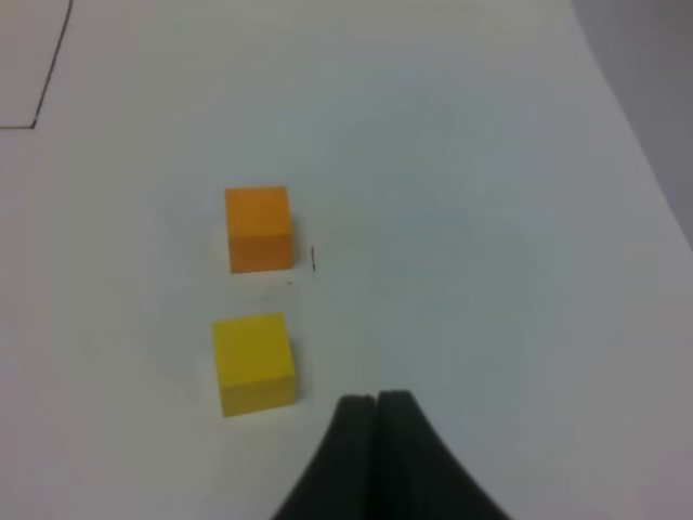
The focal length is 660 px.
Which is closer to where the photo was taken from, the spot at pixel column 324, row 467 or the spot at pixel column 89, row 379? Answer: the spot at pixel column 324, row 467
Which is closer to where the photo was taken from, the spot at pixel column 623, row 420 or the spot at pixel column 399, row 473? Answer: the spot at pixel column 399, row 473
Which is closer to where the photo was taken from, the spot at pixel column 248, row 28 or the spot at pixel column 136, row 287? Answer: the spot at pixel column 136, row 287
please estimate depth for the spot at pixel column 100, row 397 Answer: 15.0 inches
